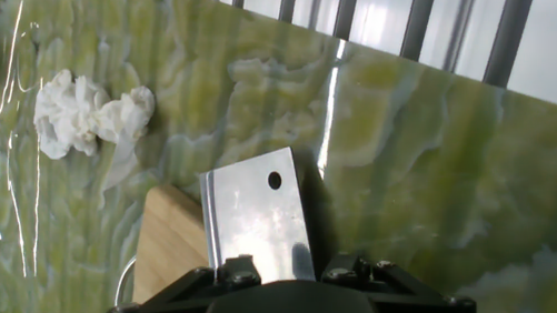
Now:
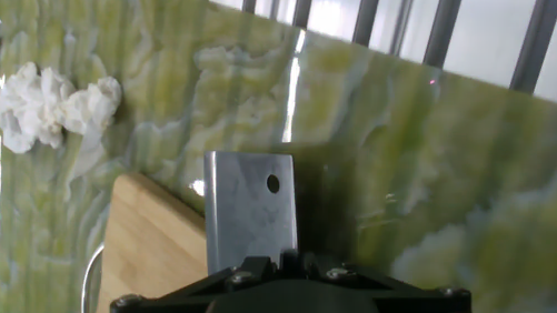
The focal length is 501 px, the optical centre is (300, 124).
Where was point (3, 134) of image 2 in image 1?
[40, 140]
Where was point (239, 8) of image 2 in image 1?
[275, 17]
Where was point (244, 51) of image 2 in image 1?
[280, 63]
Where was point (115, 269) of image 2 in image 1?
[146, 282]
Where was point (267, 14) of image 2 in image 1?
[305, 24]
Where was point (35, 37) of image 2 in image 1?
[69, 43]
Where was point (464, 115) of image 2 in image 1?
[531, 142]
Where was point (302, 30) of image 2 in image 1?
[343, 42]
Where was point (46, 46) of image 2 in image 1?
[80, 52]
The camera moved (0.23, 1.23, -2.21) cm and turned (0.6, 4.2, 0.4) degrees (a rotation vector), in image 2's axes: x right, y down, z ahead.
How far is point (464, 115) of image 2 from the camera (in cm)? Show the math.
Same point in image 1: (531, 142)
Lens distortion: small
Corrected for the turn = (531, 142) rotated by (-0.6, -4.2, -0.4) degrees = (488, 145)
Shift in y = 145 - 115 = 30 px
Pixels from centre = 145 - 124 = 21 px
Depth = (focal length · move down - pixels from centre · move ahead) / shift = (501 · 1.23 - 21 · (-2.21)) / 30 = (616.23 - (-46.41)) / 30 = 662.64 / 30 = 22.1 cm
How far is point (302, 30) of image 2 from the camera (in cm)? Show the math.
Same point in image 1: (343, 42)
Lens distortion: small
Corrected for the turn = (343, 42) rotated by (-0.6, -4.2, -0.4) degrees = (306, 47)
Shift in y = 47 - 30 = 17 px
Pixels from centre = 47 - 124 = -77 px
Depth = (focal length · move down - pixels from centre · move ahead) / shift = (501 · 1.23 - (-77) · (-2.21)) / 17 = (616.23 - 170.17) / 17 = 446.06 / 17 = 26.2 cm
